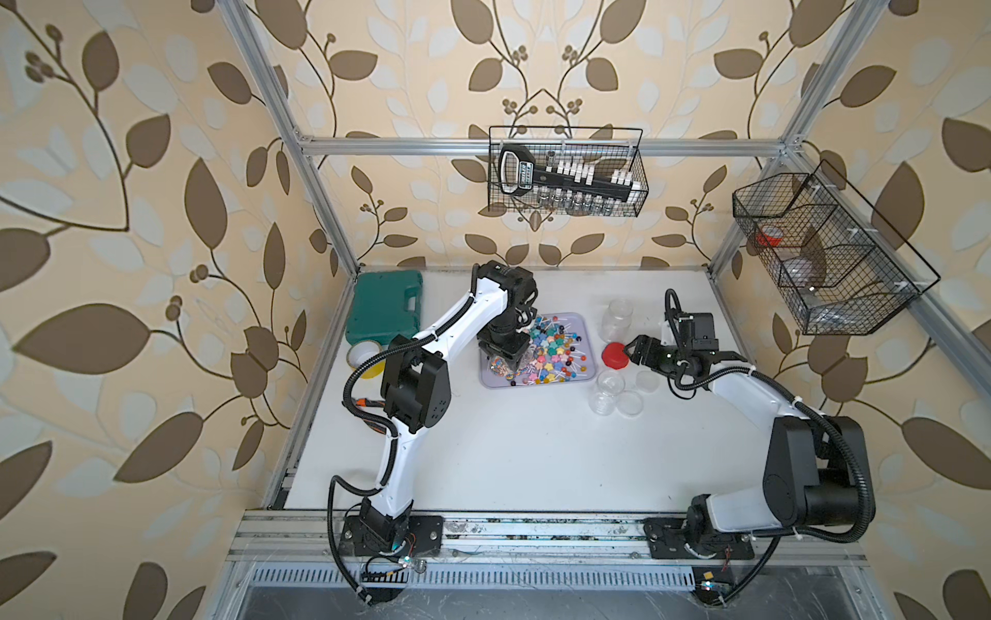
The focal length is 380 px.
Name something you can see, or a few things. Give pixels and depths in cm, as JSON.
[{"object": "clear candy jar", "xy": [616, 320], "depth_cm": 97.5}, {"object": "clear jar colourful candies", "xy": [610, 383], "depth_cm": 86.1}, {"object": "clear plastic jar lid", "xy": [629, 402], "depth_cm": 95.0}, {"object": "black socket set rail", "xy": [518, 170], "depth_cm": 86.7}]
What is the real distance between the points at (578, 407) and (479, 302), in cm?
46.3
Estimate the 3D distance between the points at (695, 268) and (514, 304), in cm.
82.4
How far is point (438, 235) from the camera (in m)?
1.161
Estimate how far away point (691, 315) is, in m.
0.726
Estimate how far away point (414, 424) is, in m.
0.562
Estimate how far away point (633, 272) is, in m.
1.224
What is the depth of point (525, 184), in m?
0.895
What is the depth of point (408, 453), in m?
0.594
